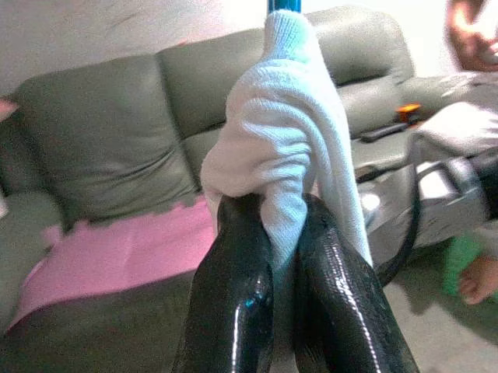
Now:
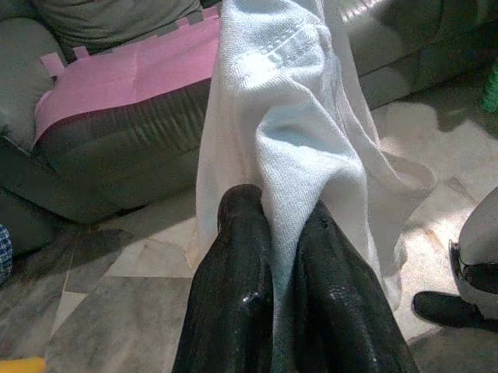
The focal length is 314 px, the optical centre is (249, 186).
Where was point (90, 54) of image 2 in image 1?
[90, 223]
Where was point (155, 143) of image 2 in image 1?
[136, 327]
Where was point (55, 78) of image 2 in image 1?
[49, 249]
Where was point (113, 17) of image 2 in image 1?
[116, 195]
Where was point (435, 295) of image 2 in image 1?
out of view
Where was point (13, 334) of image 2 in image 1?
out of view
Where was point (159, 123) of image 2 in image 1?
[144, 308]
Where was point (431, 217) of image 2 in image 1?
out of view
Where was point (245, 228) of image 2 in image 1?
on the gripper
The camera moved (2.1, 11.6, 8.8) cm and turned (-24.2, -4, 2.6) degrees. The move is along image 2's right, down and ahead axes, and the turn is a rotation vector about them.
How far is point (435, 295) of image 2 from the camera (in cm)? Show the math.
Same point in image 1: out of view, so can't triangulate
Depth by eye ≈ 65.8 cm
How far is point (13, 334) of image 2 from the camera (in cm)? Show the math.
Same point in image 1: out of view, so can't triangulate
Depth by eye ≈ 88.3 cm
